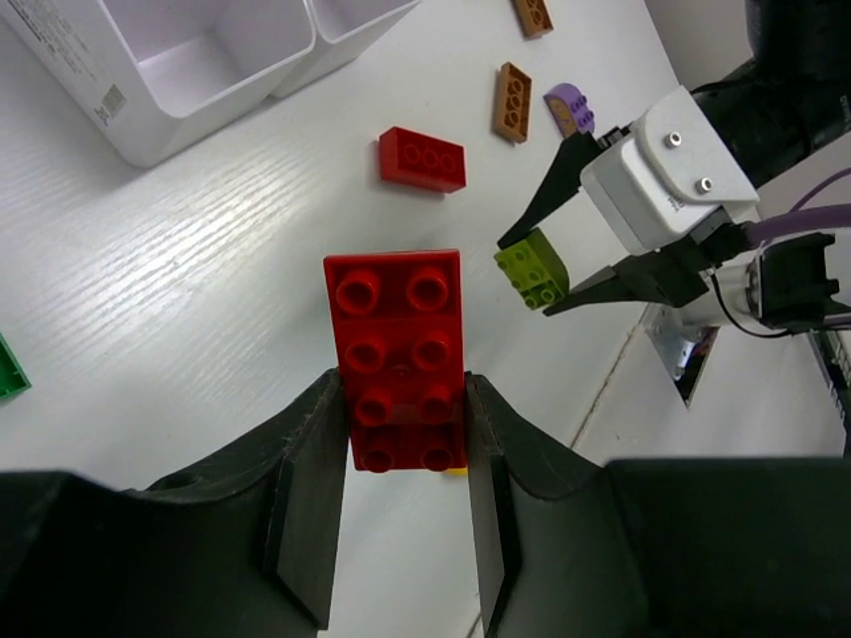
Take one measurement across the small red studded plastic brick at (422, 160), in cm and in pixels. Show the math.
Real span ≈ 3.6 cm
Endpoints: (417, 187), (428, 137)
Span in pixels = √((428 − 417)² + (187 − 137)²) = 51 px
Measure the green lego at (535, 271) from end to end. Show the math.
Real span ≈ 4.5 cm
Endpoints: (516, 243), (556, 302)
Span in pixels = √((556 − 516)² + (302 − 243)²) = 71 px
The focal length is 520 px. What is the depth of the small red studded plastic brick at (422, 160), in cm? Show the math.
Depth = focal length × real span ÷ span in pixels = 520 × 3.6 ÷ 51 = 36.7 cm
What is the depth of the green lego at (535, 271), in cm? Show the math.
Depth = focal length × real span ÷ span in pixels = 520 × 4.5 ÷ 71 = 33.0 cm
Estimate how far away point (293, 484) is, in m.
0.08
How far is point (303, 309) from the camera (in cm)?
31.7
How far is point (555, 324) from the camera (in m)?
0.47
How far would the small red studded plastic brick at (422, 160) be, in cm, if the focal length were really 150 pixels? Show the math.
Depth = focal length × real span ÷ span in pixels = 150 × 3.6 ÷ 51 = 10.6 cm
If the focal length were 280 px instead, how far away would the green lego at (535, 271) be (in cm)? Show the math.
Depth = focal length × real span ÷ span in pixels = 280 × 4.5 ÷ 71 = 17.7 cm
